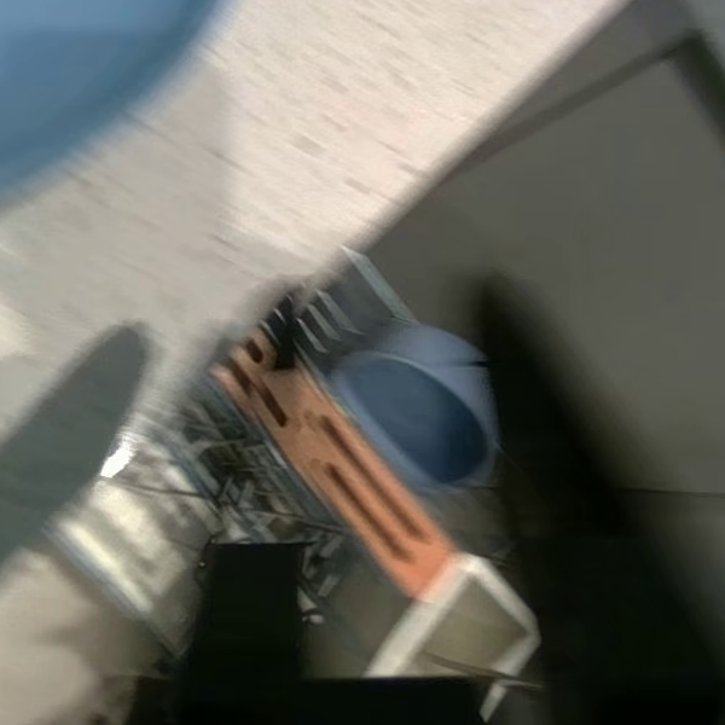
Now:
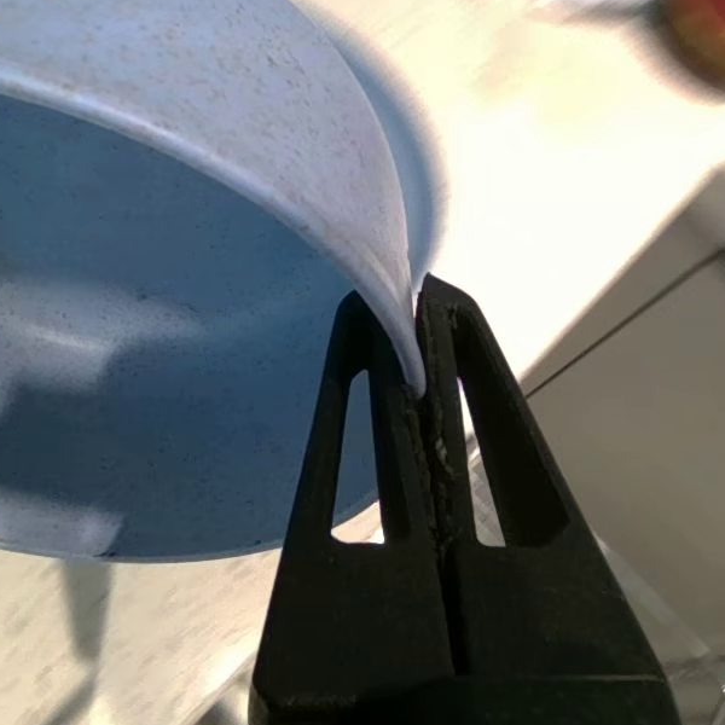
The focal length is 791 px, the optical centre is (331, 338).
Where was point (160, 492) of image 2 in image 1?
out of view
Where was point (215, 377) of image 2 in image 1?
out of view
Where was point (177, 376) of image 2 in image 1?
out of view
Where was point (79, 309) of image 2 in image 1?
out of view
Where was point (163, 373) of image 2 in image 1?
out of view
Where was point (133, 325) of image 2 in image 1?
out of view
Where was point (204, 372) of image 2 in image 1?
out of view
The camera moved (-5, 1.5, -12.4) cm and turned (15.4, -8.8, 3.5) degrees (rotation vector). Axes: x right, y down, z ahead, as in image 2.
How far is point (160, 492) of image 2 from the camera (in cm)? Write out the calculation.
Match in image 1: out of view, so can't triangulate
Depth by eye: about 18.1 cm
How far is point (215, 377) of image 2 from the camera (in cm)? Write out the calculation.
Match in image 1: out of view, so can't triangulate
Depth by eye: about 18.9 cm
